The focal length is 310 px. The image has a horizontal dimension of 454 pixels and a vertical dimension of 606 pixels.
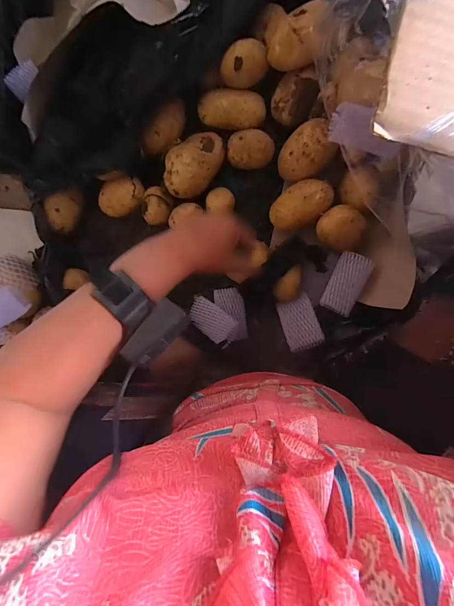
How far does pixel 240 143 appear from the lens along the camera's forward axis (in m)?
0.534

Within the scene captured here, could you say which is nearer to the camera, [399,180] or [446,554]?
[446,554]

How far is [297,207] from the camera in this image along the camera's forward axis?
51.4 centimetres

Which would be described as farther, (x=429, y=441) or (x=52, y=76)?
(x=52, y=76)

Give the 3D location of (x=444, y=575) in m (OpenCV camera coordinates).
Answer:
(0.094, 0.118, 0.133)

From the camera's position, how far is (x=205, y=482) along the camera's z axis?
19.4 cm

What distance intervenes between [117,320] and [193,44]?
45.8 cm

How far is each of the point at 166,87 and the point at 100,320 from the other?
41.8 cm

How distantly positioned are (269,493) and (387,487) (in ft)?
0.212

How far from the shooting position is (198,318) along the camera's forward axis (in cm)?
58.4

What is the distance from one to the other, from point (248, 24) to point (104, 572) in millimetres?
698

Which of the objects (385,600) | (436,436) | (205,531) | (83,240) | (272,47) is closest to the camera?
(385,600)

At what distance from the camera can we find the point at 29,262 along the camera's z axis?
644mm

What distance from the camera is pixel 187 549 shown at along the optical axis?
159 mm

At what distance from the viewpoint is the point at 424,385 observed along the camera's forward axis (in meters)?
0.358

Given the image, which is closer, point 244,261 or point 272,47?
point 244,261

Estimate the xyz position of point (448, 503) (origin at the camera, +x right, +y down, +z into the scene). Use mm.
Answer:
(112, 101, 156)

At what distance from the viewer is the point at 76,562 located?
15.2 centimetres

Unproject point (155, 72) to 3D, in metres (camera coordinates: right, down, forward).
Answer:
(-0.113, -0.362, 0.483)

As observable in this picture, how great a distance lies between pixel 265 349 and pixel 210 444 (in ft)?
1.171

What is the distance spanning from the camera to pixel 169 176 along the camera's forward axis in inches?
21.22

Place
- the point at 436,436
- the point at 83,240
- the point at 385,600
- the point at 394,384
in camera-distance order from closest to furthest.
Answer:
1. the point at 385,600
2. the point at 436,436
3. the point at 394,384
4. the point at 83,240

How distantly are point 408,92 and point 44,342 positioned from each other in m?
0.324
